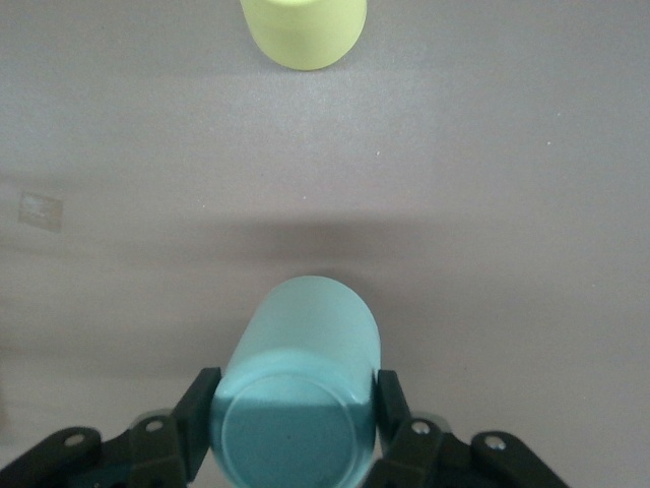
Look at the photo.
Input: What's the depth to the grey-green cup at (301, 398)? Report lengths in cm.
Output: ~12.6 cm.
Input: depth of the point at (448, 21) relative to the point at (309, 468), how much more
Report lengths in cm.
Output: ~11.4 cm.
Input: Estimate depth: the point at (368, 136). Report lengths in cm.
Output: ~25.6 cm.
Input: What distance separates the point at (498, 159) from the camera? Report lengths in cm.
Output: ~25.7 cm.
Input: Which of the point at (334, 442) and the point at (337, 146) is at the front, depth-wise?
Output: The point at (334, 442).
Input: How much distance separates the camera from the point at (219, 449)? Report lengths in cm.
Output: ~12.9 cm.
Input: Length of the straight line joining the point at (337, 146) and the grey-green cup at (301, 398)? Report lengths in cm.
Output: ~17.5 cm.
